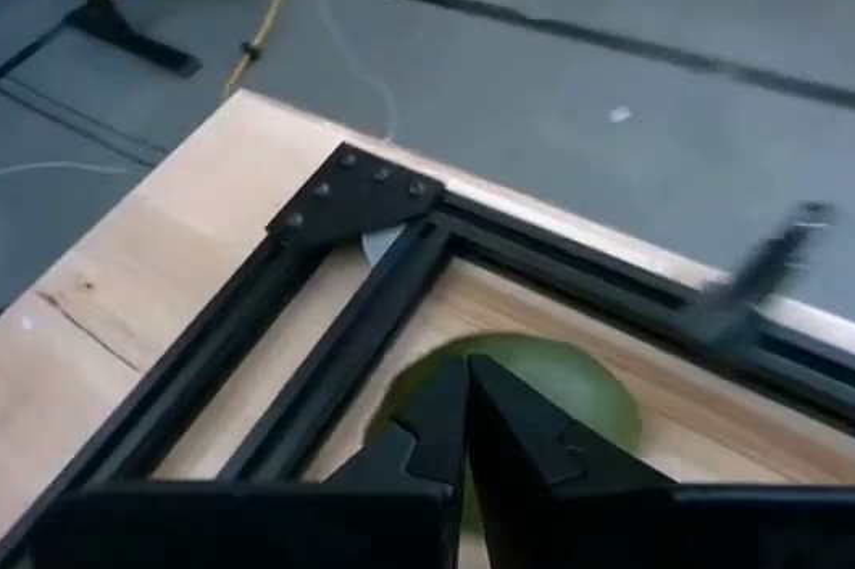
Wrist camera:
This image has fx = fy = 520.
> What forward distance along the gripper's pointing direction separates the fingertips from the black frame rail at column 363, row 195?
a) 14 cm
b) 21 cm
a)
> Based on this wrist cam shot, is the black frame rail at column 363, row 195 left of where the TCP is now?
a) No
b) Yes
b)
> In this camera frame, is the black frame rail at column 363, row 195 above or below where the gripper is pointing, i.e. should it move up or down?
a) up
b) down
a)
